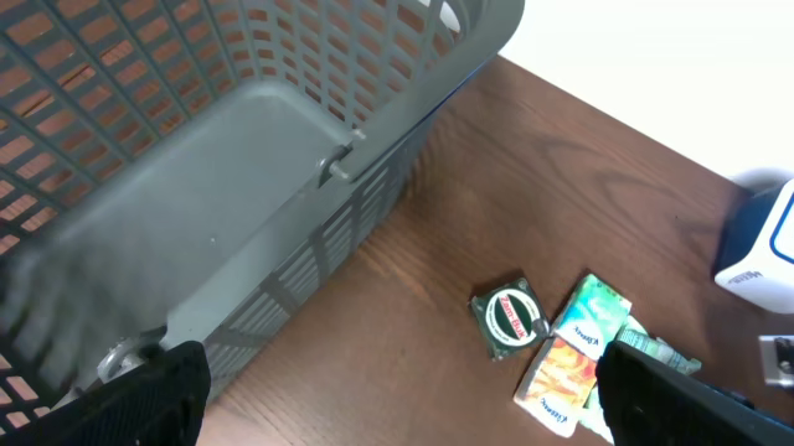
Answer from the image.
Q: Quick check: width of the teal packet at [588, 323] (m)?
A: It measures about 0.053 m.
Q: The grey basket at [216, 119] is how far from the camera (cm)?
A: It's 45.0 cm away.
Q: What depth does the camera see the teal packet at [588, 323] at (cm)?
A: Maybe 39.7 cm.
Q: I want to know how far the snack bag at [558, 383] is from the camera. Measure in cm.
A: It's roughly 37.5 cm from the lens.
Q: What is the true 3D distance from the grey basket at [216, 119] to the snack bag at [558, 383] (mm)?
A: Estimated: 450 mm.
